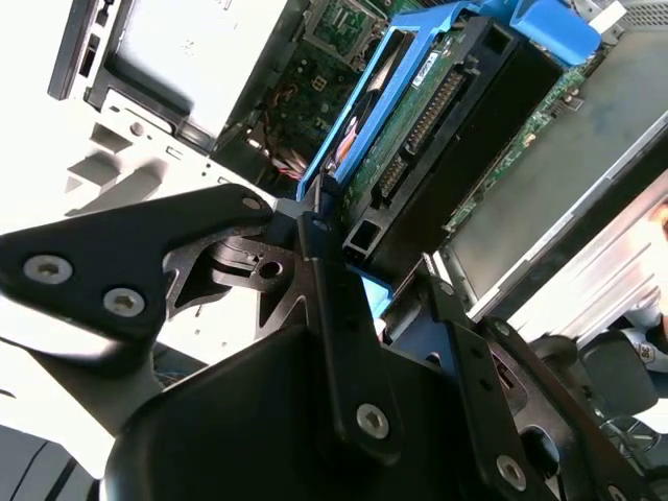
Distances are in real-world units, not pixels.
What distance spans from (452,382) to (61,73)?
11.16 inches

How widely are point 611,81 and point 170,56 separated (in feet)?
1.175

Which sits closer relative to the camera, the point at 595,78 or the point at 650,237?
the point at 595,78

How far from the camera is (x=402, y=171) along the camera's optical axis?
0.394ft

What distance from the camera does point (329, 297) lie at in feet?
0.290

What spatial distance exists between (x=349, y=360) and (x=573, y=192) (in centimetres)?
31.9

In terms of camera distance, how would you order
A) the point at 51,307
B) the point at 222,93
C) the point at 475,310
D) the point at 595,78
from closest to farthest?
the point at 51,307 < the point at 222,93 < the point at 475,310 < the point at 595,78

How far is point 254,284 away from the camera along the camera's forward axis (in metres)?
0.116

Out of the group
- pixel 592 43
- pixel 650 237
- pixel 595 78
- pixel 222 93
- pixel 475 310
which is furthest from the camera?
pixel 650 237

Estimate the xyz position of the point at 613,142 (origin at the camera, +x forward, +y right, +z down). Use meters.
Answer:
(0.316, 0.217, -0.082)

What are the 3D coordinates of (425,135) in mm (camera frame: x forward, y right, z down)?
(115, 26, -32)

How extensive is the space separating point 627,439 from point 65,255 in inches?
81.02

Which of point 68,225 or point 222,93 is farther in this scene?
point 222,93

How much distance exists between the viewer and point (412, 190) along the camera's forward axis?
11.9 centimetres

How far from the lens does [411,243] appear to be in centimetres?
12.7

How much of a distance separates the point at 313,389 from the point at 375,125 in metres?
0.103

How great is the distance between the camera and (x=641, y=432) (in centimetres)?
157.8

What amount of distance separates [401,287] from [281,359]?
65 mm

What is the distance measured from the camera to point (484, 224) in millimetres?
418

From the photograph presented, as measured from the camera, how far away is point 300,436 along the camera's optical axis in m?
0.065

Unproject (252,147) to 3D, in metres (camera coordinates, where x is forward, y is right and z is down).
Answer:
(0.377, -0.074, -0.092)

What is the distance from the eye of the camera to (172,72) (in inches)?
10.19

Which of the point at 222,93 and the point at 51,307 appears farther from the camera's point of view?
the point at 222,93
